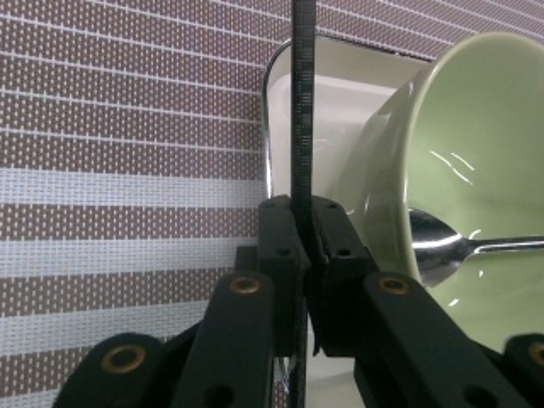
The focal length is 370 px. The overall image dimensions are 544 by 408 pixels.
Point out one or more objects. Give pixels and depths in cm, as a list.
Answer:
- white square plate (327, 94): 16.9 cm
- spoon (498, 247): 15.1 cm
- striped placemat (73, 128): 12.1 cm
- green bowl (515, 143): 16.2 cm
- thin black stick (301, 102): 9.0 cm

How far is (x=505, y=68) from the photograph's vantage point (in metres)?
0.134

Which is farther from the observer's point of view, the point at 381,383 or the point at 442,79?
the point at 442,79

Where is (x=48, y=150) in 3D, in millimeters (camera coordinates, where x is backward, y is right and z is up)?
(-117, -72, 17)

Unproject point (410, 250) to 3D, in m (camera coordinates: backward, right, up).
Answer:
(-0.079, 0.029, -0.010)

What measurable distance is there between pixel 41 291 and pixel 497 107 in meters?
0.181

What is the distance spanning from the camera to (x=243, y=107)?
0.494 feet

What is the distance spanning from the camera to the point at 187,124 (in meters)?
0.139

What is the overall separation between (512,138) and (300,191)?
0.118 metres

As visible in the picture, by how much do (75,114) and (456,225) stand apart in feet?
0.561

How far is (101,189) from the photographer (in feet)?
0.402

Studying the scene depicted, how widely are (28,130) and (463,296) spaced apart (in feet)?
0.609

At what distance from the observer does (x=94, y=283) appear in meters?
0.118

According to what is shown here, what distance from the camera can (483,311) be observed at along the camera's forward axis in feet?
0.529

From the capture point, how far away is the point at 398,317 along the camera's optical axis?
6.3cm

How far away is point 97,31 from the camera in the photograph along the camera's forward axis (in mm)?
128

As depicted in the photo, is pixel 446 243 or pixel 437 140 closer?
pixel 446 243

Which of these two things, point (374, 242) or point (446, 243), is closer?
point (374, 242)
